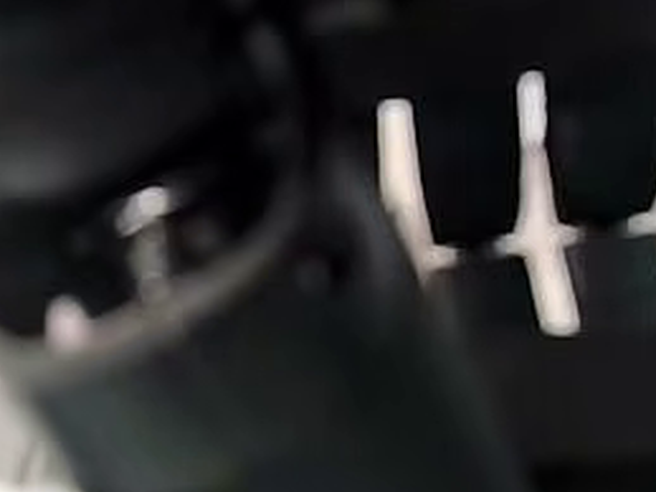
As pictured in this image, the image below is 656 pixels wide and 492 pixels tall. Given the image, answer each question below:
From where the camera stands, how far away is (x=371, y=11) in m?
0.068

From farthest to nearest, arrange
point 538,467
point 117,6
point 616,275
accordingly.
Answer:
point 616,275 → point 538,467 → point 117,6

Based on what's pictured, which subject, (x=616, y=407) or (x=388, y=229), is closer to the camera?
(x=388, y=229)

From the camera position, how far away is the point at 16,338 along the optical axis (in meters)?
0.067

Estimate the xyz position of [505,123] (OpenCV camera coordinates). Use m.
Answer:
(0.027, -0.019, 0.122)

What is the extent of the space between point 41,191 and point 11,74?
0.035 ft

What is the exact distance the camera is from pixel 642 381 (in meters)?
0.099

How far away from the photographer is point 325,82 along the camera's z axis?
0.069 metres

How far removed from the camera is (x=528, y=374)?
103 millimetres

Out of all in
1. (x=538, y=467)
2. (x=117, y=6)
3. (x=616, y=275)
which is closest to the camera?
(x=117, y=6)

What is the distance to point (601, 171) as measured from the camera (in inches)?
4.81

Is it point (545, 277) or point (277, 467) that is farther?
point (545, 277)

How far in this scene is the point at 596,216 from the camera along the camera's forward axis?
12.5 cm

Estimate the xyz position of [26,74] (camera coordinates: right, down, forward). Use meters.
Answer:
(-0.025, -0.014, 0.062)

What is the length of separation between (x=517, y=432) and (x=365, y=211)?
4.3 centimetres

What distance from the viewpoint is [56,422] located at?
70 mm

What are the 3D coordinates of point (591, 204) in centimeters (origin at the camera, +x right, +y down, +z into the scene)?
(4.1, -0.6, 12.5)

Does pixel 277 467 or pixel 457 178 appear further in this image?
pixel 457 178

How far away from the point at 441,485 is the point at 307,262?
0.030 m

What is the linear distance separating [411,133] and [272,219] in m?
0.059

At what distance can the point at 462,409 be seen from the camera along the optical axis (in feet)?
0.272

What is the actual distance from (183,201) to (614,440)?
6.1cm

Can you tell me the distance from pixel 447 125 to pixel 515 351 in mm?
38
